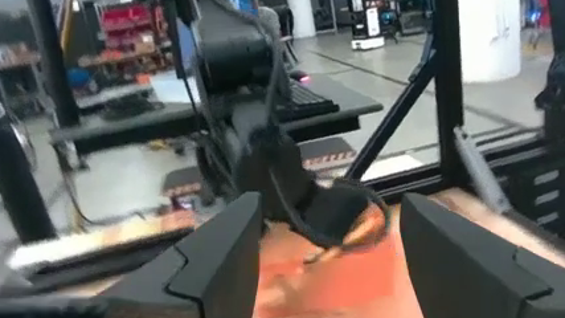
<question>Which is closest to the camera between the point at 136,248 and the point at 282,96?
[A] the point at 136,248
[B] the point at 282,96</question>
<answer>B</answer>
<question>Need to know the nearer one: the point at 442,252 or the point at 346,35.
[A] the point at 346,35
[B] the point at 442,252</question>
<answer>B</answer>
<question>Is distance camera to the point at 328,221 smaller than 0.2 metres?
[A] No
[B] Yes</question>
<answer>A</answer>
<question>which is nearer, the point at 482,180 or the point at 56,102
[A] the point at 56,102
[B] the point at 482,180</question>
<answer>B</answer>
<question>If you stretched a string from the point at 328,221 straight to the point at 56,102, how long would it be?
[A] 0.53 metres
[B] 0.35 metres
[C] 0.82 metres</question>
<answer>C</answer>
